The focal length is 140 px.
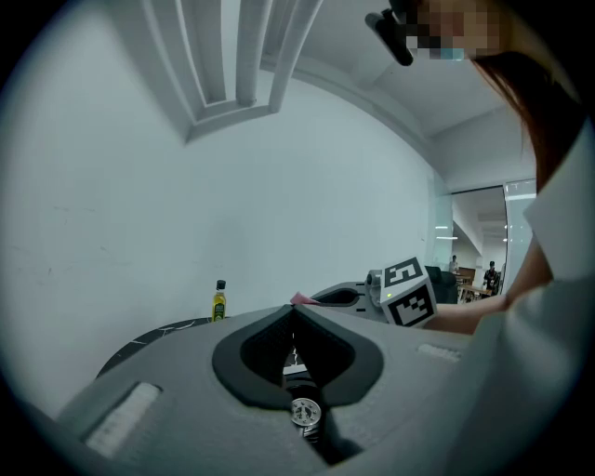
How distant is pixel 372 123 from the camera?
1.098 metres

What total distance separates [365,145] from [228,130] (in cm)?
112.5

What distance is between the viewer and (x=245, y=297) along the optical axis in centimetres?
80.4

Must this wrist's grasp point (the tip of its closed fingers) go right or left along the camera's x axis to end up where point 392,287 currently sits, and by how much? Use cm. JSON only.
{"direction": "right", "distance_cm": 11.2}

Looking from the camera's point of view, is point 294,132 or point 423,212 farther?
point 423,212

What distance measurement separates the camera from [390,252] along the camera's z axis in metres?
1.137

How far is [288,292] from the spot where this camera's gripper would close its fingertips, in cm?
82.9

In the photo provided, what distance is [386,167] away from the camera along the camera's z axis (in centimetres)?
112.1

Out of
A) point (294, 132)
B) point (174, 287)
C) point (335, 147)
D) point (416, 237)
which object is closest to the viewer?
point (174, 287)

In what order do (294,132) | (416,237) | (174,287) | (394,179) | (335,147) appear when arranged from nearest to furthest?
(174,287) < (294,132) < (335,147) < (394,179) < (416,237)

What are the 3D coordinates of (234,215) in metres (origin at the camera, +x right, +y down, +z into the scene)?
(-0.355, -0.124, 0.785)

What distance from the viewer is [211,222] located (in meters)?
0.749

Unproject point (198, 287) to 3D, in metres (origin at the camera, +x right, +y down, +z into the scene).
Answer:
(-0.584, 0.313, 0.725)

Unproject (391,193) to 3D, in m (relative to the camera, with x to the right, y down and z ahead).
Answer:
(0.907, -0.399, 1.134)

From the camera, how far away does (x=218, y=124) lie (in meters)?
0.728

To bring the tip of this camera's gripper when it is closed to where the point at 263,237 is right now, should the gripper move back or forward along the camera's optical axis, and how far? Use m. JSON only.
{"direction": "forward", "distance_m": 0.722}

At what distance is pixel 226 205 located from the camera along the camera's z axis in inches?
30.35

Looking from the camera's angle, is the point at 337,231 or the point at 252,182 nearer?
the point at 252,182

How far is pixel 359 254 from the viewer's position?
1.027 m

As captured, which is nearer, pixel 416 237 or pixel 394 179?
pixel 394 179

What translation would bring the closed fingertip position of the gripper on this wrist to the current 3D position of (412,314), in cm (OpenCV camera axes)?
(13.4, 4.2, 1.8)

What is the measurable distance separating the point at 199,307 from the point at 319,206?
101.6 cm

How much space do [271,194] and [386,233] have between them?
3.347ft

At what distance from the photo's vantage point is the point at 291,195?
2.868ft

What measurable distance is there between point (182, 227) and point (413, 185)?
2136mm

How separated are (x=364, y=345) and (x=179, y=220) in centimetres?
97.0

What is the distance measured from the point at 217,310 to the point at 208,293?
36.5 cm
